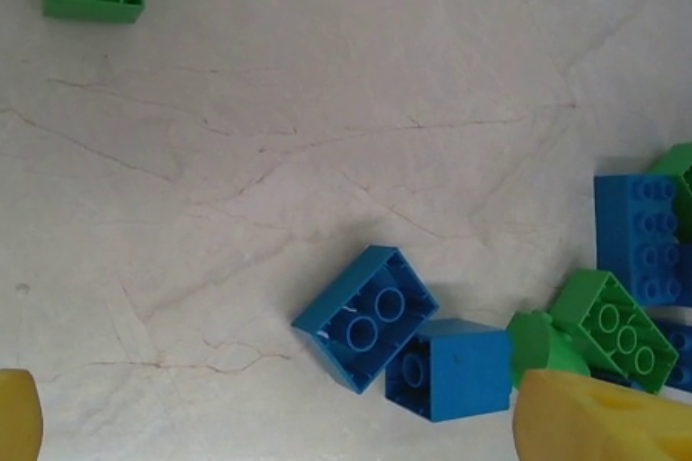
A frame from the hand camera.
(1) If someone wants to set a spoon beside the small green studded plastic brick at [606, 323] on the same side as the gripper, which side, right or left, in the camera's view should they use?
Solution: left
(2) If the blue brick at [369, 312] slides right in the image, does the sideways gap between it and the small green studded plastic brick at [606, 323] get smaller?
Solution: yes
